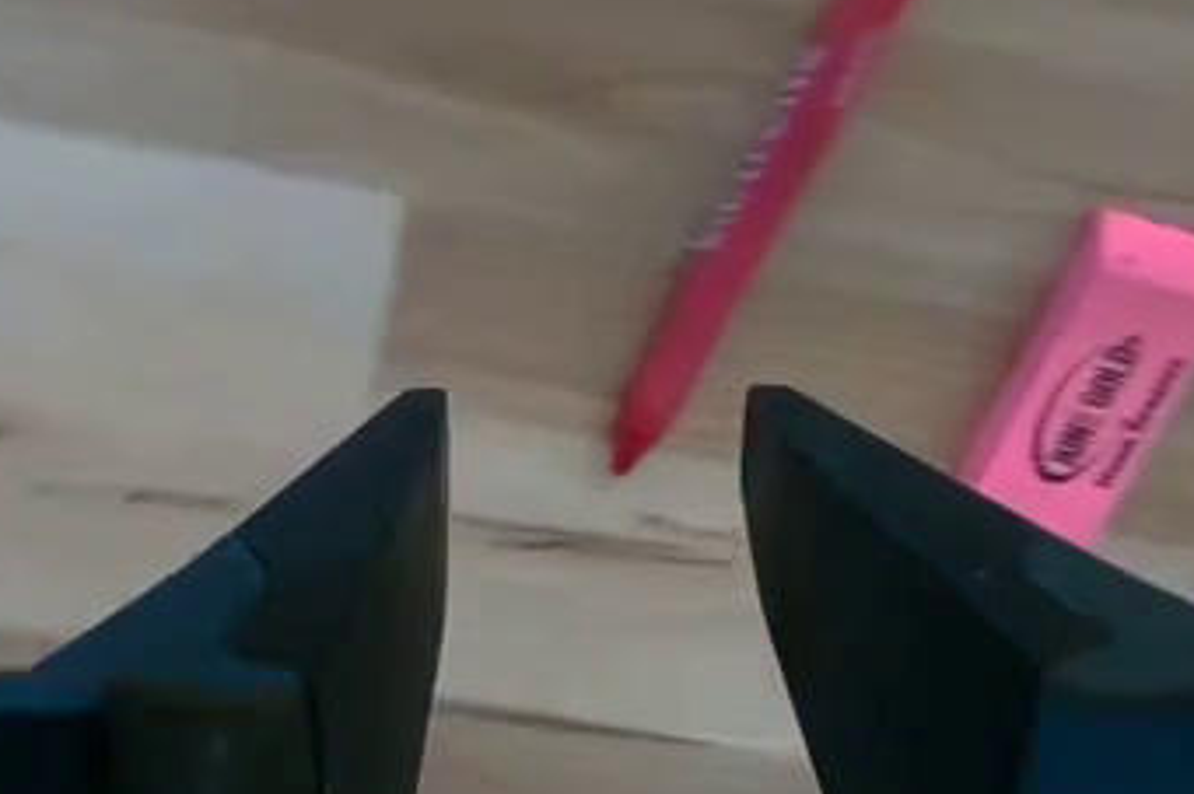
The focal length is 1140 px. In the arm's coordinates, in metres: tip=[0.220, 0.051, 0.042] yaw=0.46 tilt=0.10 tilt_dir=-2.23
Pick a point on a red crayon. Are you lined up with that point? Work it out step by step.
Red crayon: at (775, 183)
Where the gripper would land: (610, 216)
Offset right in the image: about 0.023 m
Offset up in the image: about 0.005 m
Image right, in the arm's axes = (cos(yaw), sin(yaw)) = (cos(0.46), sin(0.46)) = (0.896, 0.444)
Image up, in the arm's axes = (-sin(yaw), cos(yaw)) = (-0.444, 0.896)
Move = offset right * image right + offset up * image up = 0.023 * (0.896, 0.444) + 0.005 * (-0.444, 0.896) = (0.018, 0.015) m
New position = tip + move = (0.220, 0.051) + (0.018, 0.015) = (0.238, 0.066) m
Length of the move = sqrt(0.018^2 + 0.015^2) = 0.023 m
Lined up (within 0.02 m)? 0.023 >= 0.02, so no
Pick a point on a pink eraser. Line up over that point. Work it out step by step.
Pink eraser: at (1101, 351)
Where the gripper would land: (610, 216)
Offset right in the image: about 0.071 m
Offset up in the image: about -0.019 m
Image right, in the arm's axes = (cos(yaw), sin(yaw)) = (cos(0.46), sin(0.46)) = (0.896, 0.444)
Image up, in the arm's axes = (-sin(yaw), cos(yaw)) = (-0.444, 0.896)
Move = offset right * image right + offset up * image up = 0.071 * (0.896, 0.444) + (-0.019) * (-0.444, 0.896) = (0.072, 0.014) m
New position = tip + move = (0.220, 0.051) + (0.072, 0.014) = (0.292, 0.065) m
Length of the move = sqrt(0.072^2 + 0.014^2) = 0.073 m
Lined up to begin with (within 0.02 m)? 0.073 >= 0.02, so no
